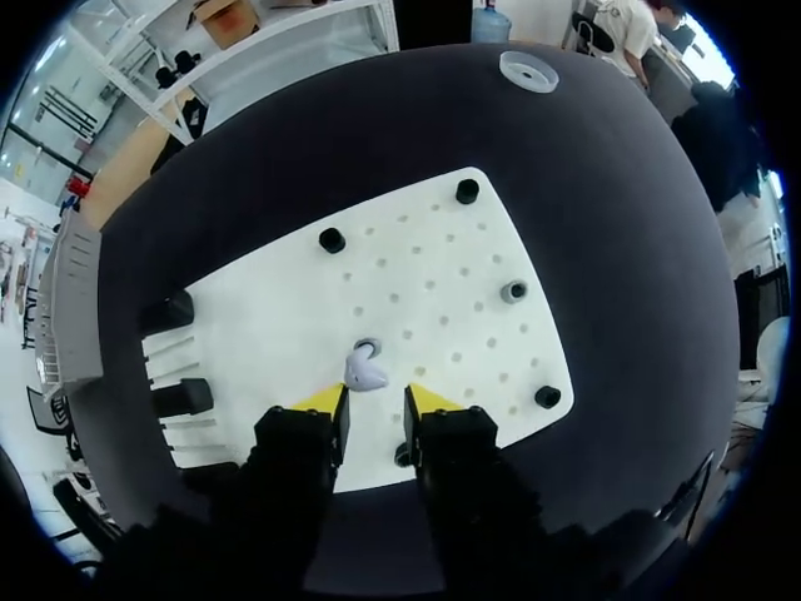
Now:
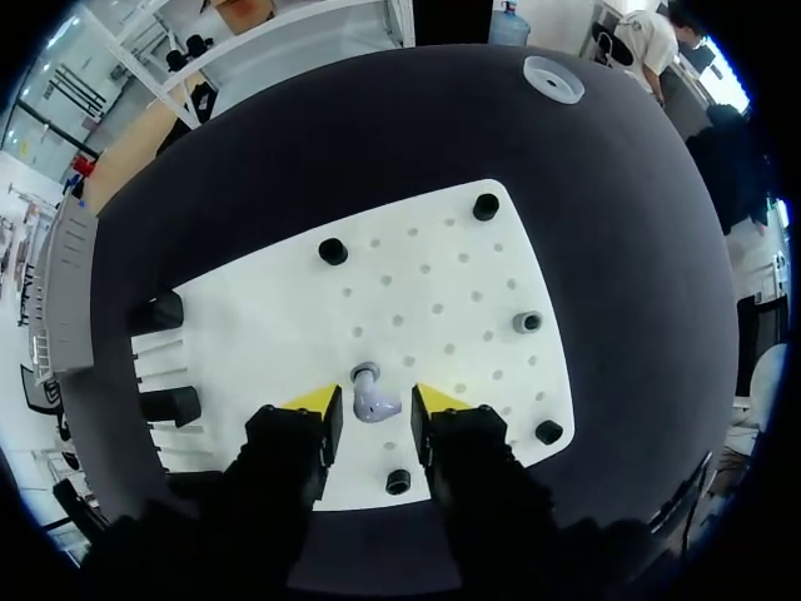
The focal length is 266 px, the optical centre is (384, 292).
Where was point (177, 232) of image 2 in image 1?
[183, 238]
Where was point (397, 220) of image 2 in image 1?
[388, 210]
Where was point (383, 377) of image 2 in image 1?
[384, 351]
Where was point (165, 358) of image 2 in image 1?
[177, 357]
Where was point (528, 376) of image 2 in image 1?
[521, 343]
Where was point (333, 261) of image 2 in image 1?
[333, 249]
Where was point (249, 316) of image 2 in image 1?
[257, 306]
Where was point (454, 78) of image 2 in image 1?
[434, 77]
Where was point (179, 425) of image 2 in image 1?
[193, 413]
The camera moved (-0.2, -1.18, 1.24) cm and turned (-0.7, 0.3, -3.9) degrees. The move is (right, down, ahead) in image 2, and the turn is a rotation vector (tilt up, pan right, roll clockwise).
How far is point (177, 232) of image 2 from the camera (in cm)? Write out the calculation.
Same point in image 1: (183, 238)
Lens distortion: too large to triangulate
Depth: about 16.0 cm
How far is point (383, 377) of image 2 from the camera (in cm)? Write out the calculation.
Same point in image 1: (384, 351)
Lens distortion: small
With the camera's turn undone = (384, 351) rotated by (0.7, -0.3, 3.9) degrees = (379, 347)
Parallax in y = 347 - 377 = -30 px
Pixels from centre = 347 - 292 = 55 px
Depth = (focal length * move down - pixels from centre * move ahead) / parallax = (266 * (-1.18) - 55 * 1.24) / (-30) = (-313.88 - 68.2) / (-30) = -382.08 / (-30) = 12.7 cm
